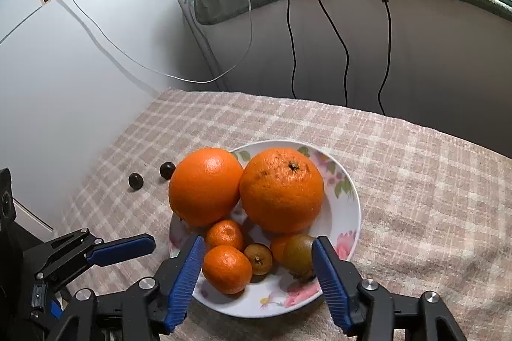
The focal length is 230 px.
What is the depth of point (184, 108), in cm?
42.3
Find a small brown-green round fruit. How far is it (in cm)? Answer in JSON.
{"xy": [259, 256], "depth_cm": 17.6}
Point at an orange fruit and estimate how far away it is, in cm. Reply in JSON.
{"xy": [204, 192], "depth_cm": 17.8}
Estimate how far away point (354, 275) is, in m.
0.080
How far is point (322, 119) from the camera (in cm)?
29.0
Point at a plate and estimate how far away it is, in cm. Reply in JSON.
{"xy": [277, 294], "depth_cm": 15.5}
